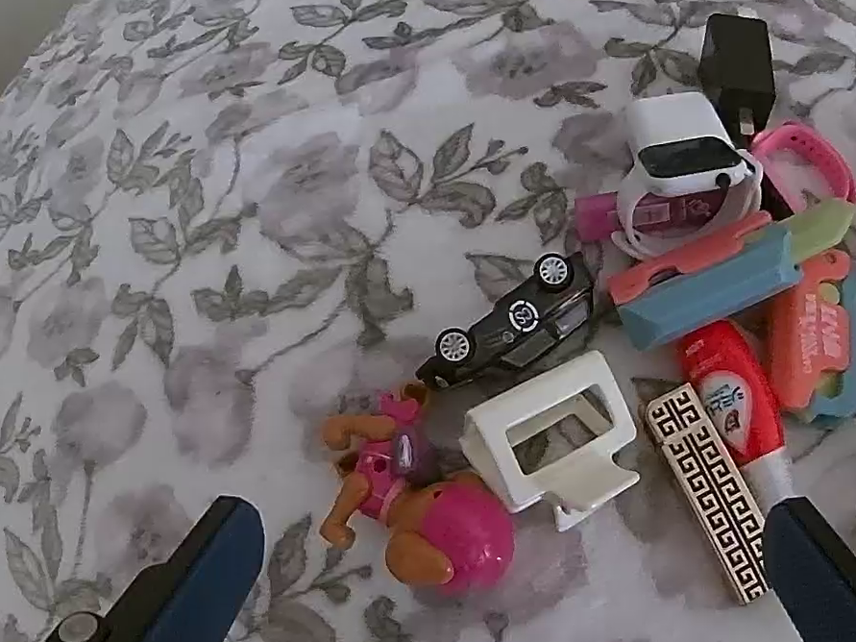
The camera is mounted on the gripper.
the white plastic holder @ <584, 481> aperture needed = 54 millimetres
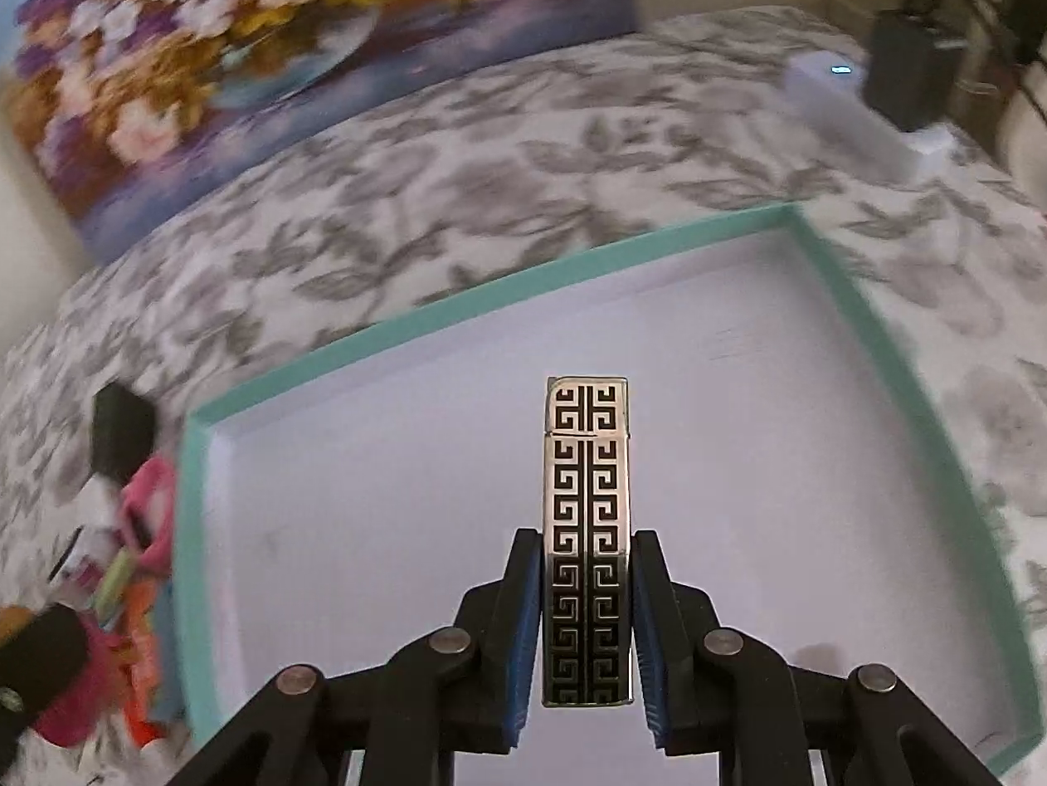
the patterned lighter aperture needed = 19 millimetres
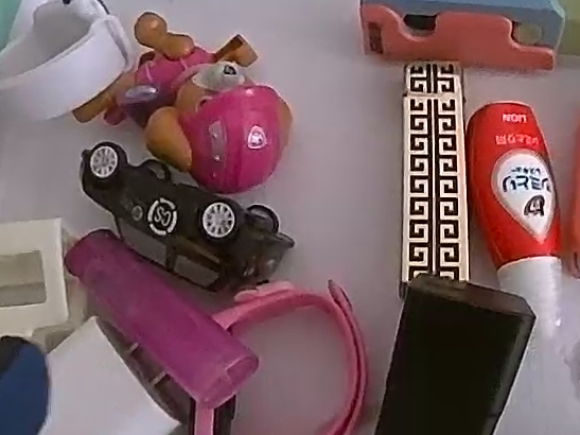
the black toy car aperture needed = 26 millimetres
